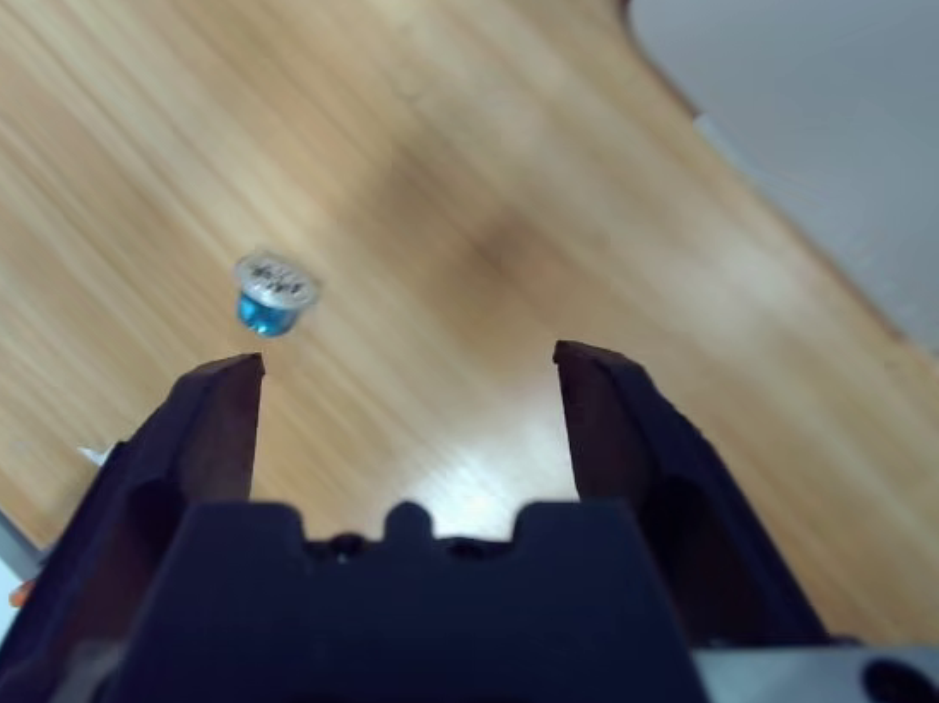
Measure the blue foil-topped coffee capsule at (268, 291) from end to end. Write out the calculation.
Actual size ≈ 3.5 cm
Edges: (237, 263), (298, 318)
Size in pixels = √((298 - 237)² + (318 - 263)²) = 82 px
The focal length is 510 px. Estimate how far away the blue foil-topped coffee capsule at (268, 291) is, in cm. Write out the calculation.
Distance = focal length × actual size / size in pixels = 510 × 3.5 / 82 = 21.8 cm
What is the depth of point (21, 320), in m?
0.260
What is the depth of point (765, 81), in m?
0.156
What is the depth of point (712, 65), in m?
0.171
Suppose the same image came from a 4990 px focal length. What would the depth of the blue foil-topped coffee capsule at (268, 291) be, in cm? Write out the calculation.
Distance = focal length × actual size / size in pixels = 4990 × 3.5 / 82 = 213.0 cm
